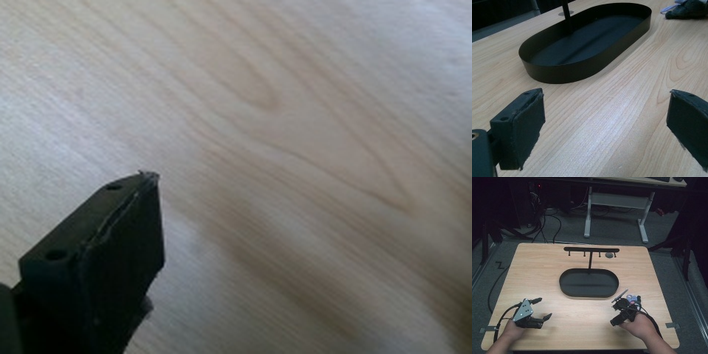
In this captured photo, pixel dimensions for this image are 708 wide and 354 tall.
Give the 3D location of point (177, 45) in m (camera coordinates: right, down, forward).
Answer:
(-0.016, -0.036, 0.123)

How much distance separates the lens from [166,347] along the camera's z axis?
5.21 inches

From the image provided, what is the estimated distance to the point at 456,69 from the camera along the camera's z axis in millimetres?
114

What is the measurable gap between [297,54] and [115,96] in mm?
52

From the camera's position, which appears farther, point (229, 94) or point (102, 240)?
point (229, 94)

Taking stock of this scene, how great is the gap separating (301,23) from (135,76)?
0.158ft

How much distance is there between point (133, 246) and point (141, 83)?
0.067 metres

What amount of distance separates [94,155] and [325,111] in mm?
66

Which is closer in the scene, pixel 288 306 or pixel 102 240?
pixel 102 240

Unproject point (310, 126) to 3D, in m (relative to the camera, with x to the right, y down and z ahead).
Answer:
(0.021, -0.014, 0.121)

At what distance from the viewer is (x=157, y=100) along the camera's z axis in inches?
4.93

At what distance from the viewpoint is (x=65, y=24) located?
126 mm

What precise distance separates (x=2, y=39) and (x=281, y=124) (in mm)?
80

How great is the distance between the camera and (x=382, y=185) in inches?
4.72

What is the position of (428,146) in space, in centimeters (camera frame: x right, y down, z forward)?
(5.5, -0.8, 11.7)

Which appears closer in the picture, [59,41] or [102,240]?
[102,240]

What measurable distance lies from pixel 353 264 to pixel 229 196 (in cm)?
4.1

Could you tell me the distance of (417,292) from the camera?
12.2 cm

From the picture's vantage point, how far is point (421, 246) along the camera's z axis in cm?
12.0

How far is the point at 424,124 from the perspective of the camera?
117mm

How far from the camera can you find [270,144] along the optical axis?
123 mm
